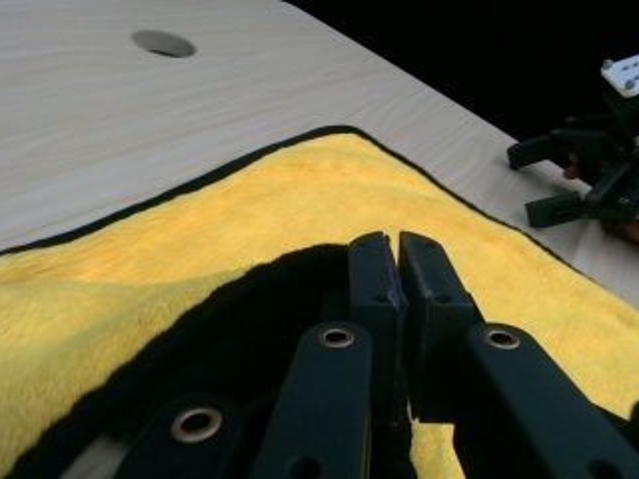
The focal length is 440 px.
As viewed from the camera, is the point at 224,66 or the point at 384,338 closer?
the point at 384,338

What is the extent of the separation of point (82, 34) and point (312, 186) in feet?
0.736

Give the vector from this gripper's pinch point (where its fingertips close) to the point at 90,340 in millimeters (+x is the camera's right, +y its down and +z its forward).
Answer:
(-94, 26, 36)

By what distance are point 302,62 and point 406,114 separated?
117 mm

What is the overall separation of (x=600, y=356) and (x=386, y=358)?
23.8cm

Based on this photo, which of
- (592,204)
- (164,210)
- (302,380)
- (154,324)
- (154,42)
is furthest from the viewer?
(154,42)

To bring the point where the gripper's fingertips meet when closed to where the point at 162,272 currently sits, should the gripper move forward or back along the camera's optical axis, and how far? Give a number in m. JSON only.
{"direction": "forward", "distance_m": 0.090}

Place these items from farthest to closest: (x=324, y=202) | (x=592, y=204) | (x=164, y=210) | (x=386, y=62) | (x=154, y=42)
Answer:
(x=386, y=62) → (x=154, y=42) → (x=592, y=204) → (x=324, y=202) → (x=164, y=210)

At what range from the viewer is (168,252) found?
0.211m

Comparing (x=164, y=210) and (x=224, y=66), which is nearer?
(x=164, y=210)

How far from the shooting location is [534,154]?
1.307 feet

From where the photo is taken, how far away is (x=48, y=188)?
225 mm

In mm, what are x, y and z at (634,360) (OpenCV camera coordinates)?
(199, 77, 257)

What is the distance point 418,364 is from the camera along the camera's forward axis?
80 mm

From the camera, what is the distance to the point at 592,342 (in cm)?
25.8

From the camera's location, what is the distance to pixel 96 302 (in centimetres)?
17.4

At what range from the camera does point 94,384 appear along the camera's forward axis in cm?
13.4

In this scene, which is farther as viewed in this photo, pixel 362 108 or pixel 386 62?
pixel 386 62

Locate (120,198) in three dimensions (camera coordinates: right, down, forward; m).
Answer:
(-0.103, -0.021, 0.234)

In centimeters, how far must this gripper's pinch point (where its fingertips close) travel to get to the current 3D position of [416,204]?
20.1

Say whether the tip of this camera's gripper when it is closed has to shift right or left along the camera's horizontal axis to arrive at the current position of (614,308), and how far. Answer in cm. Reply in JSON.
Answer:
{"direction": "right", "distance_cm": 18.6}

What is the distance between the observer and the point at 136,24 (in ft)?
1.269

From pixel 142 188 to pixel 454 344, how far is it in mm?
210

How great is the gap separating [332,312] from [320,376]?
0.027 metres

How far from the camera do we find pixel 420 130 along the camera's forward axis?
1.340 ft

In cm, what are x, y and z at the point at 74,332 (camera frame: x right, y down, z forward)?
(-8.6, 3.3, 16.0)

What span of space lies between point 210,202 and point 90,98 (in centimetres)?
12.1
